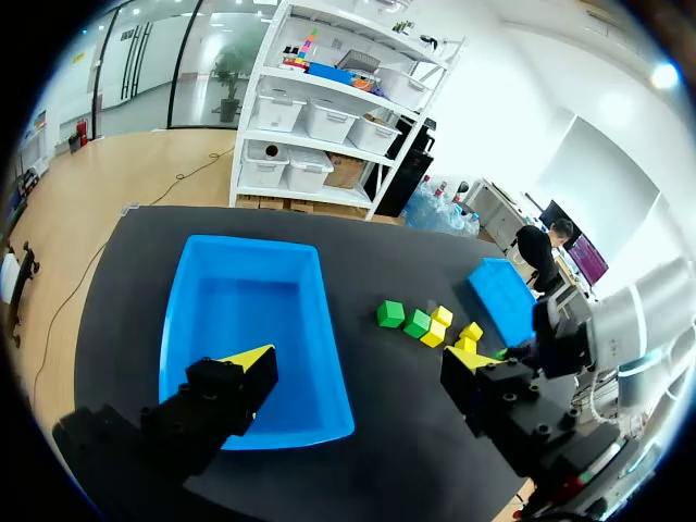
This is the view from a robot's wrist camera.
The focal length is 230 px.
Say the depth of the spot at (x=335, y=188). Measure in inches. 67.8 in
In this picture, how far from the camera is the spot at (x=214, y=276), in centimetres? 27.3 cm
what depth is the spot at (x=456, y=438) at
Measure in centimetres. 24.7 cm
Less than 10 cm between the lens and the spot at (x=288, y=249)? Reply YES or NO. NO
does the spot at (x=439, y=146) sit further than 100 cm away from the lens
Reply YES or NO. YES
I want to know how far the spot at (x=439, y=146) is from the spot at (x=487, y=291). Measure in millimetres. 2131 mm
